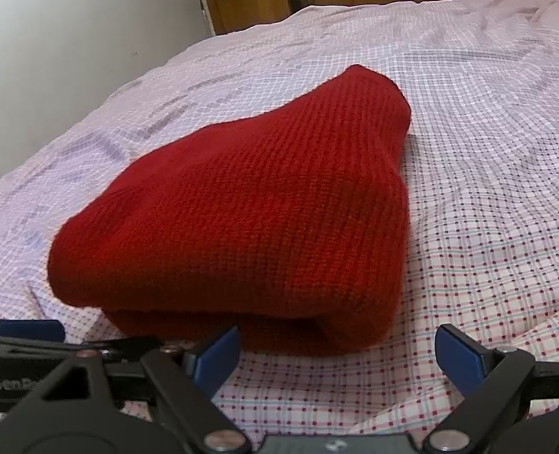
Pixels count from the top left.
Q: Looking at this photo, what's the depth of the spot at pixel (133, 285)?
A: The camera sees the spot at pixel (133, 285) at a depth of 17.1 centimetres.
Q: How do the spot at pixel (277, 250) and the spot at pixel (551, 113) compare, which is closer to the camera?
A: Between the spot at pixel (551, 113) and the spot at pixel (277, 250), the nearer to the camera turns out to be the spot at pixel (277, 250).
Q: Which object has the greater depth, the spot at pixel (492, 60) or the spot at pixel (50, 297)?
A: When the spot at pixel (492, 60) and the spot at pixel (50, 297) are compared by camera distance, the farther is the spot at pixel (492, 60).
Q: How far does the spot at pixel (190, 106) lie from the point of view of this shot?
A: The estimated depth of the spot at pixel (190, 106) from the camera is 67.7 centimetres.
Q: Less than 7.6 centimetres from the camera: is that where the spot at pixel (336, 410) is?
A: No
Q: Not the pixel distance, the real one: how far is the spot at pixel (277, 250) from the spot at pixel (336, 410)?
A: Straight-line distance, the spot at pixel (277, 250) to the spot at pixel (336, 410): 7.3 centimetres.
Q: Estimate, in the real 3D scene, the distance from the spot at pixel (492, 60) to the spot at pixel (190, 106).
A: The spot at pixel (492, 60) and the spot at pixel (190, 106) sit about 52.1 centimetres from each other.
